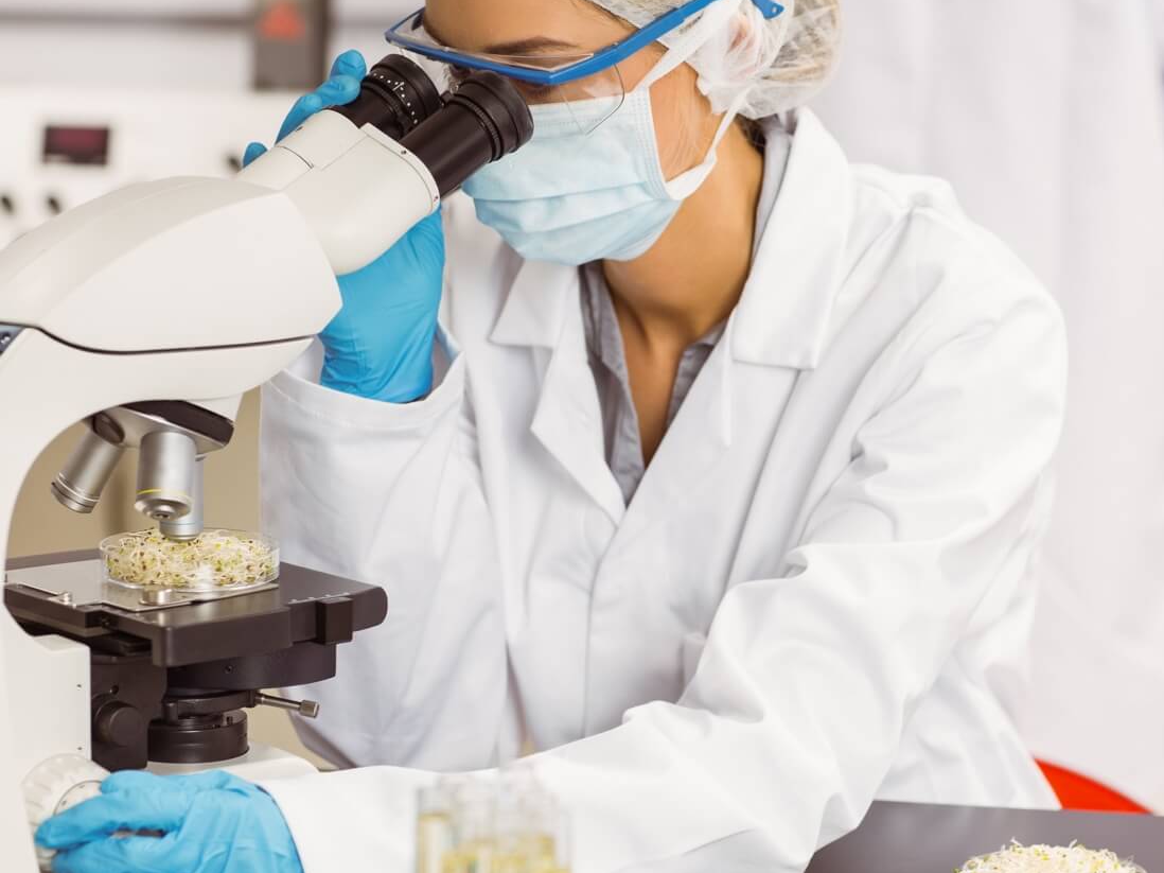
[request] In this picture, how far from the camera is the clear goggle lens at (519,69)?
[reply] Around 1.25 meters
